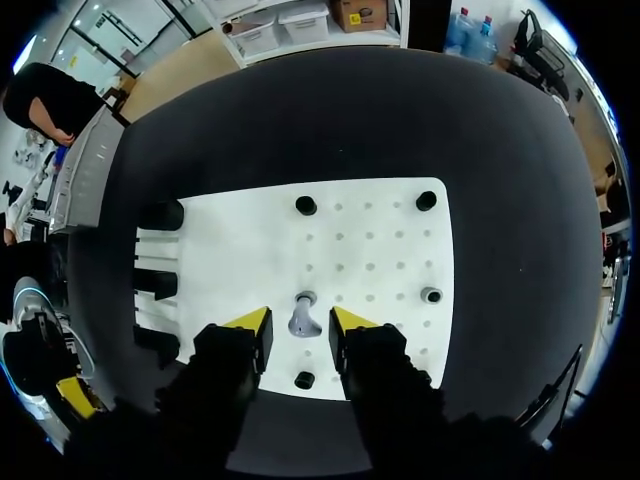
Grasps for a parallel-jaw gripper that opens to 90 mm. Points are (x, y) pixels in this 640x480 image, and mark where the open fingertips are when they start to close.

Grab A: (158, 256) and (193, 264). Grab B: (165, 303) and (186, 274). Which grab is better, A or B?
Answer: B

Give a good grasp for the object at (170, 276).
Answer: [[172, 261], [176, 309]]

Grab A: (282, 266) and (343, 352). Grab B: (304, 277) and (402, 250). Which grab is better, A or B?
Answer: A

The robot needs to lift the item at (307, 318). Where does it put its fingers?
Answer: [[282, 309], [342, 308]]

